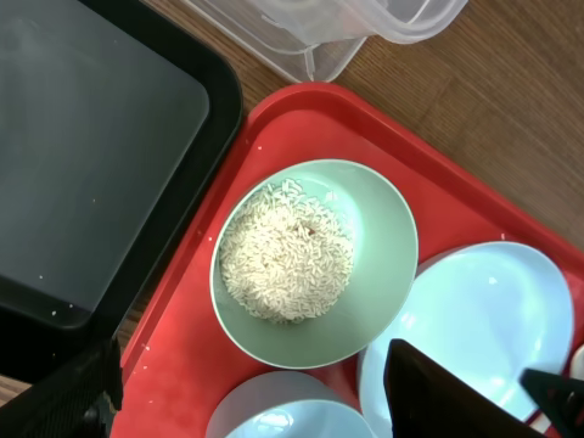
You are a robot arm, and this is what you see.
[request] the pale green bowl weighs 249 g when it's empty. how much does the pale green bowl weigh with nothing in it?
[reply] it weighs 249 g when empty.
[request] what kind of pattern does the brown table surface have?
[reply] it has a wood grain pattern with fine darker streaks.
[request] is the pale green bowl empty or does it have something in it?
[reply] it's partly filled with small white grains that look like rice.
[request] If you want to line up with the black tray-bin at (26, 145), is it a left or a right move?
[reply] Confirmed: left.
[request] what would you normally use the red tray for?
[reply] it's normally used for carrying or holding dishes and food.
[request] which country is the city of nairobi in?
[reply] nairobi is in kenya.
